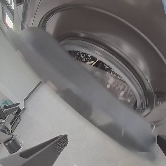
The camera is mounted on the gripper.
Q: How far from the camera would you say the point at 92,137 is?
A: About 70.0 cm
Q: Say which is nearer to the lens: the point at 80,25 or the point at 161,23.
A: The point at 161,23
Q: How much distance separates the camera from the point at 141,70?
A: About 12.1 cm
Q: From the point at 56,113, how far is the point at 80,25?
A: About 138.3 cm
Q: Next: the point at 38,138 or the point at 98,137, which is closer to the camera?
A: The point at 98,137
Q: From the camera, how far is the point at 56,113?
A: About 136.2 cm
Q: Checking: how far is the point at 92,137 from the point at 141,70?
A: About 73.5 cm
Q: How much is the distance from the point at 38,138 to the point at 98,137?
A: About 96.1 cm
